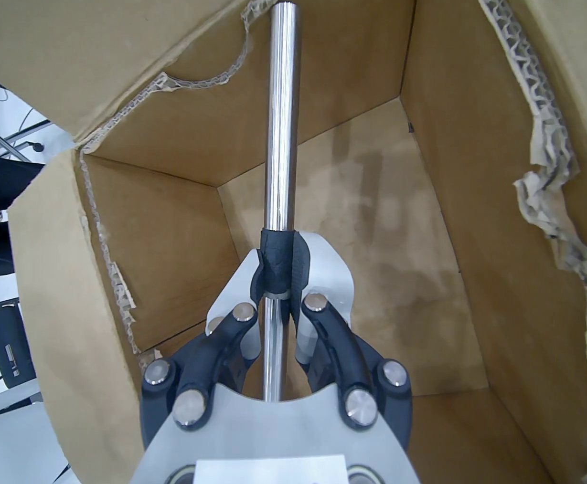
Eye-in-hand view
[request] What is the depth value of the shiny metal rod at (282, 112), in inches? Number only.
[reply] 4.2
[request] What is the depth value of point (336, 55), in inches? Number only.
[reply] 5.8
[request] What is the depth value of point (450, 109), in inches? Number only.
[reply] 5.3
